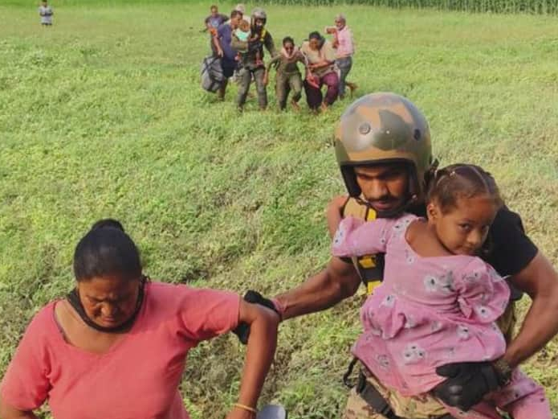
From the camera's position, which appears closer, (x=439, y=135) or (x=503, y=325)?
(x=503, y=325)

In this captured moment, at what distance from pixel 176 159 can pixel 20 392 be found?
20.2 ft

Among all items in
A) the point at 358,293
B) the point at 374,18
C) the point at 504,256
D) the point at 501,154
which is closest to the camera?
the point at 504,256

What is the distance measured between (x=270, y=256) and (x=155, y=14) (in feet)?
85.0

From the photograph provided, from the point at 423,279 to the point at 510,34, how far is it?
1899cm

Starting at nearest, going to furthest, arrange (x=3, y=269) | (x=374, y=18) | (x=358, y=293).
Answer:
1. (x=358, y=293)
2. (x=3, y=269)
3. (x=374, y=18)

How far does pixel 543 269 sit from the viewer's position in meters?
2.09

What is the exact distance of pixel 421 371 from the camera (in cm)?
217

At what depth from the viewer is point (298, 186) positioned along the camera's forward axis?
23.4 feet

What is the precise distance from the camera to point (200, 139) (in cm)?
914

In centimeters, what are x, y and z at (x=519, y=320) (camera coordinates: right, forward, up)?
(132, 433, -61)

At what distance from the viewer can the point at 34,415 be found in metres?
2.41

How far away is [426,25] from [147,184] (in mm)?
17648

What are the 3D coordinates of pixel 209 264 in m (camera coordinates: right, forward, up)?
(-0.52, 5.96, -0.41)

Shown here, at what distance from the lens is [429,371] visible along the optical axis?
7.08 feet

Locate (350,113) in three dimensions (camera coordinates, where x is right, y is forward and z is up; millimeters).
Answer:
(223, 2475, 298)

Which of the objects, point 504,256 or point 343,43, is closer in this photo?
point 504,256

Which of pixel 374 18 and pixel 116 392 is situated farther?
pixel 374 18

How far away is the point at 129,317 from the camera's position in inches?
90.9

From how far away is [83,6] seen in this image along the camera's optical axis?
34.7m

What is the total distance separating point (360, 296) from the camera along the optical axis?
4.96m

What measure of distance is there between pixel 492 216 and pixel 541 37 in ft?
57.8

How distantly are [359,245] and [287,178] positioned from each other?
5233 mm
